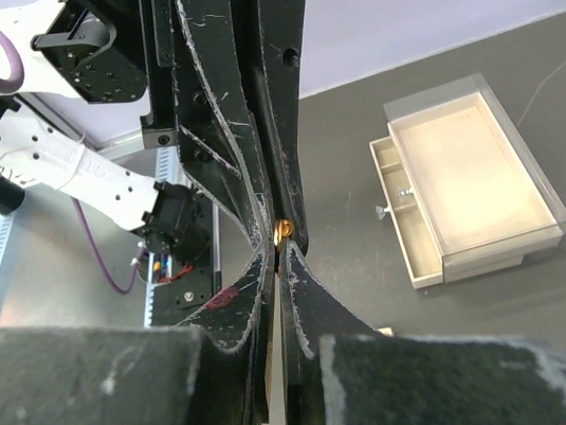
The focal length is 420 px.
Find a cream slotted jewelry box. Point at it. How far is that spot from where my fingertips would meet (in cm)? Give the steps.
Where the fingertips would meet: pixel (279, 249), depth ≈ 14.9 cm
Cream slotted jewelry box: pixel (474, 206), depth ≈ 51.9 cm
Forward = object depth − fingertip depth = 51.9 − 14.9 = 37.0 cm
Right of the fingertips ≈ 23.6 cm
Down from the fingertips ≈ -0.4 cm
Distance = √(forward² + right² + down²) = √(37.0² + 23.6² + (-0.4)²) = 43.9 cm
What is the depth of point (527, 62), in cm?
65.6
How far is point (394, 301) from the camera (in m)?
0.54
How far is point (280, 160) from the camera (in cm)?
16.4
